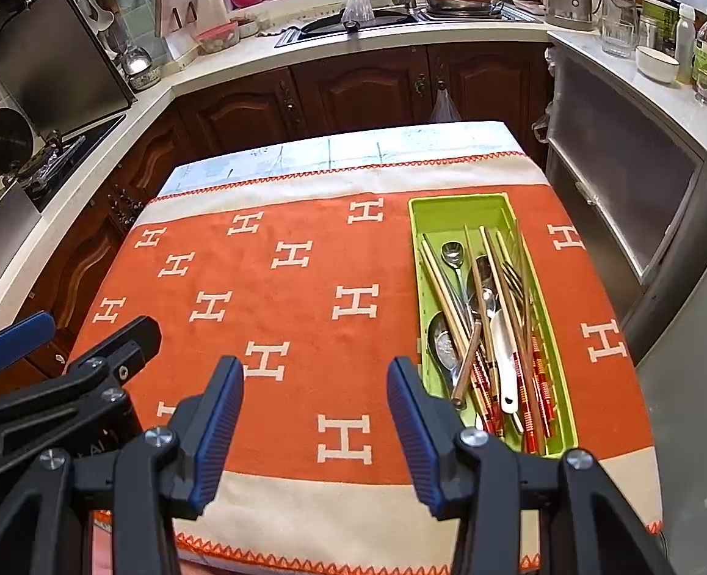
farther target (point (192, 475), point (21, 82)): point (21, 82)
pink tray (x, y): No pink tray in view.
